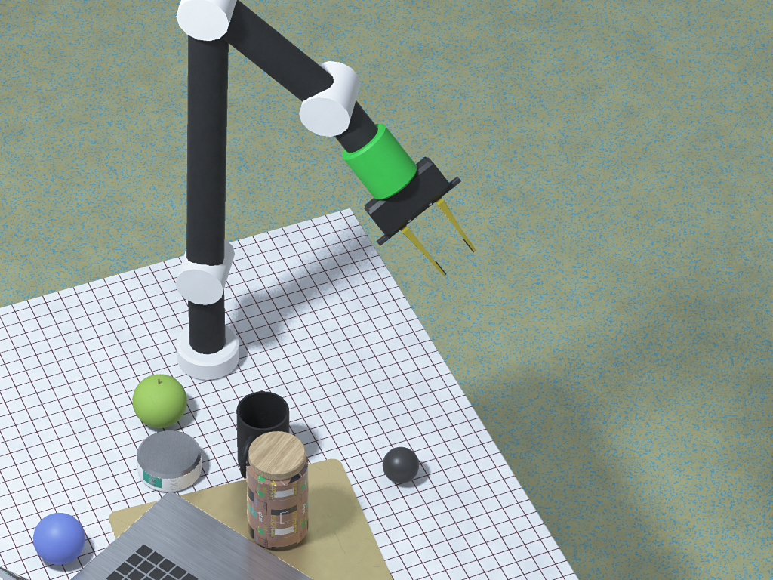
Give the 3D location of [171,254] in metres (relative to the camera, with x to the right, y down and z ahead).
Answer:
(-0.385, -0.064, 5.452)

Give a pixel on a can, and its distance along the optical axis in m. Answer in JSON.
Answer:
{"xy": [169, 461], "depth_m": 4.000}

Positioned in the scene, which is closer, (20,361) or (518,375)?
(20,361)

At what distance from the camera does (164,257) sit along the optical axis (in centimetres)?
544.5

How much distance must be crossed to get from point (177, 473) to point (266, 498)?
17.2 cm

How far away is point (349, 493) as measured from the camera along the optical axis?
401.0 centimetres

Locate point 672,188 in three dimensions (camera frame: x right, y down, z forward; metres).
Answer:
(0.526, -0.187, 5.599)

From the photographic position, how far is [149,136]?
18.608 feet

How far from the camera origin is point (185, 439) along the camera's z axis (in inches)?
158.52

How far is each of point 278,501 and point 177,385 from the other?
0.918 feet

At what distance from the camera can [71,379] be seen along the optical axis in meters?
4.15

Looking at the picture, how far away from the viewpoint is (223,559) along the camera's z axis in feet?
12.83

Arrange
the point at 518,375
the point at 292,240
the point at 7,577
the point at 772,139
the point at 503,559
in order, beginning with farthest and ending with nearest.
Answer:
the point at 772,139
the point at 518,375
the point at 292,240
the point at 503,559
the point at 7,577

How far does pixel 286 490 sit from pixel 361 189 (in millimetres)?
1782

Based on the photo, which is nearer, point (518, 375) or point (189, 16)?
point (189, 16)

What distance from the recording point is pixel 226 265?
13.258 feet

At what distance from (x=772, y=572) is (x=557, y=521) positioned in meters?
0.36

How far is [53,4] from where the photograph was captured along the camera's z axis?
5.94 metres
